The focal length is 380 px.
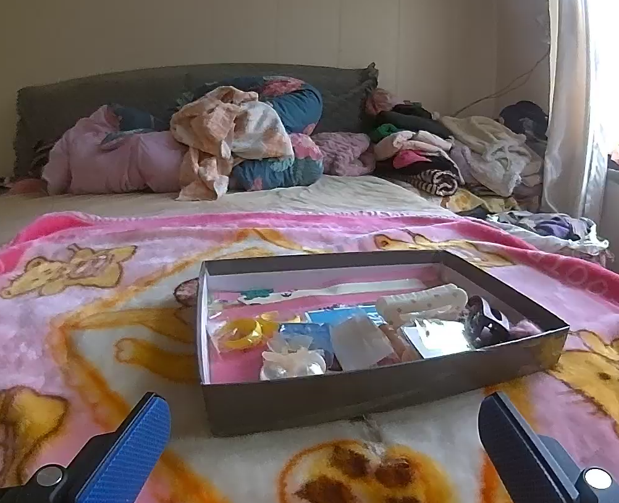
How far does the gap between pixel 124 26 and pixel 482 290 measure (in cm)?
246.2

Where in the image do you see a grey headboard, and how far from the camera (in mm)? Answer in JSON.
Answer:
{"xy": [87, 92], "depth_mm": 1784}

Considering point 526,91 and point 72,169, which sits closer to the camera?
point 72,169

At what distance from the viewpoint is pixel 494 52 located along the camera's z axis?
7.365 feet

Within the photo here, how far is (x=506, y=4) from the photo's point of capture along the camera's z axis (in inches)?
77.49

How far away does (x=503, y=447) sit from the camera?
0.083 m

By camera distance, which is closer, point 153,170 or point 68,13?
point 153,170

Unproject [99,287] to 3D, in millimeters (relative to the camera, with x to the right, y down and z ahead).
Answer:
(-260, 38, 419)

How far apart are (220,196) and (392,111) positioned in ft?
4.259

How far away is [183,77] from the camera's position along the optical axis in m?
1.907

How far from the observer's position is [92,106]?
1.795 metres

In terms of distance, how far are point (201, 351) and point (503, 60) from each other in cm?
272.1

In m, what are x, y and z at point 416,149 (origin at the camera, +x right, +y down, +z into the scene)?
(0.484, -0.479, 1.669)

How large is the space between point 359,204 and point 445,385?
0.832m

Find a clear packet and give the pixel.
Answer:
[353,342]

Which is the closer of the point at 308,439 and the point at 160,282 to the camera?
the point at 308,439

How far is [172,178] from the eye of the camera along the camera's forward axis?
1.203 meters

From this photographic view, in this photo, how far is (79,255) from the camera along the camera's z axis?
52.8cm

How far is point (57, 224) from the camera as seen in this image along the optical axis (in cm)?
65.6
